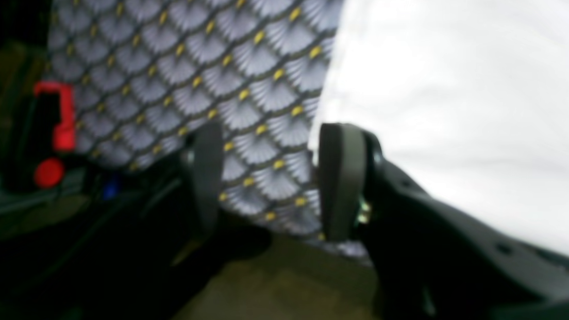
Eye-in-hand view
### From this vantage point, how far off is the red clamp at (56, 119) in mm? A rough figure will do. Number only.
224

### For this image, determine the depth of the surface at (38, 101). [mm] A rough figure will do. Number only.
213

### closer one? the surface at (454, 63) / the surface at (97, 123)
surface at (454, 63)

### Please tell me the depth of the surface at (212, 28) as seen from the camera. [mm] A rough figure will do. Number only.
194

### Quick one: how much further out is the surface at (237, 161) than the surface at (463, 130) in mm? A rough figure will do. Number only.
35

